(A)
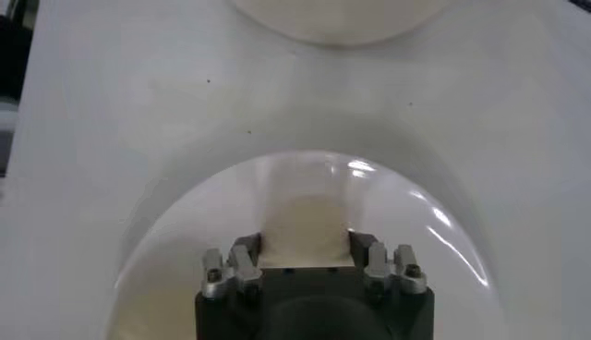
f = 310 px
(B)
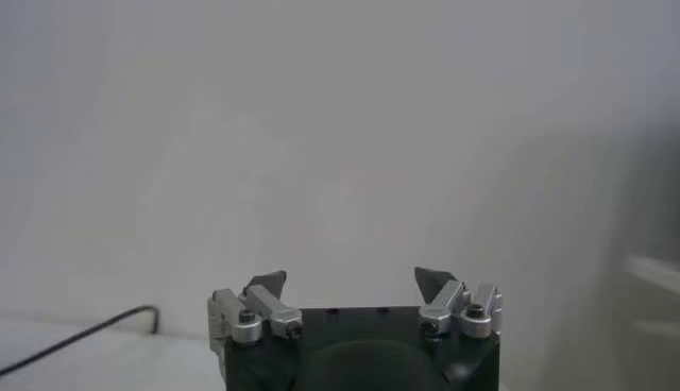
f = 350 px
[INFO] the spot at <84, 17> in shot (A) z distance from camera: 277 millimeters
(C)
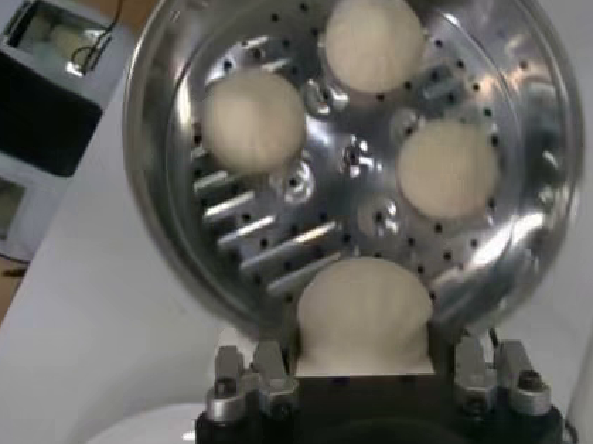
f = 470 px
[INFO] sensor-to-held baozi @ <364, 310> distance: 225 millimeters
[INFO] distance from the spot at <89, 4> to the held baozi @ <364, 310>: 1423 millimeters
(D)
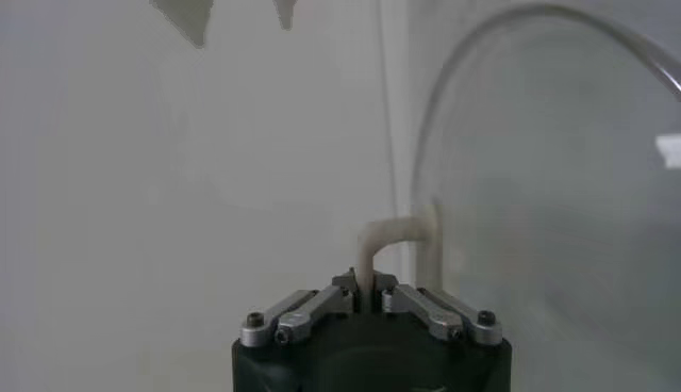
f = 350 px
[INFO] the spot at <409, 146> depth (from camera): 468 millimeters
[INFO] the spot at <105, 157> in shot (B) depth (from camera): 464 millimeters
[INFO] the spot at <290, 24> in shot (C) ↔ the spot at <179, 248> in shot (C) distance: 201 millimeters
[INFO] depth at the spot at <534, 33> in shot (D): 200 millimeters
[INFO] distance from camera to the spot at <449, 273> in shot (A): 257 millimeters
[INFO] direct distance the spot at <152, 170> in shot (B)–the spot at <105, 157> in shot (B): 65 millimeters
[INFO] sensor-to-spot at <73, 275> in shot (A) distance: 251 millimeters
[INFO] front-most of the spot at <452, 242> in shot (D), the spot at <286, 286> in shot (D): The spot at <452, 242> in shot (D)
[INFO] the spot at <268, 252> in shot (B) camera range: 482 millimeters
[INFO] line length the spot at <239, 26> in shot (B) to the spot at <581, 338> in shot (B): 633 millimeters
